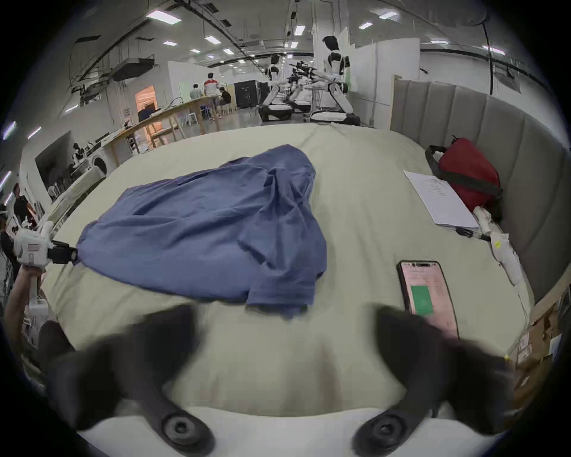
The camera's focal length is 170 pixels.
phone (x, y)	(426,294)
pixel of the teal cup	no teal cup in view
